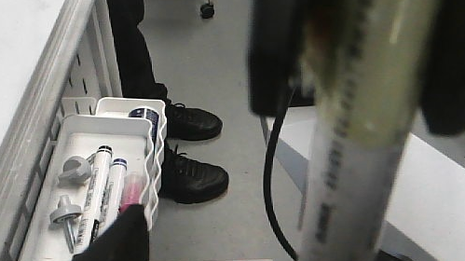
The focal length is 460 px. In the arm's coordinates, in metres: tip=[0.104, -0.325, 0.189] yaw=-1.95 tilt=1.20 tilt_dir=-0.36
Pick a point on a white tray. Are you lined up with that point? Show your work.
White tray: pixel (45, 254)
Where the gripper would land if it went straight down: (231, 236)
Gap right in the picture ≈ -0.144 m
Gap up in the picture ≈ 0.127 m (measured in the arm's xy plane; from this camera angle, the point appears below the landing spot)
Picture right, in the arm's axes = (cos(yaw), sin(yaw)) = (cos(-1.95), sin(-1.95)) = (-0.370, -0.929)
Picture up, in the arm's axes = (-sin(yaw), cos(yaw)) = (0.929, -0.370)
Move = gap right × picture right + gap up × picture up = -0.144 × (-0.370, -0.929) + 0.127 × (0.929, -0.370) = (0.171, 0.087) m
New position = tip + move = (0.104, -0.325) + (0.171, 0.087) = (0.275, -0.238) m
Distance to move = √(0.171² + 0.087²) = 0.192 m
Lined up (within 0.02 m)? 0.192 ≥ 0.02, so no
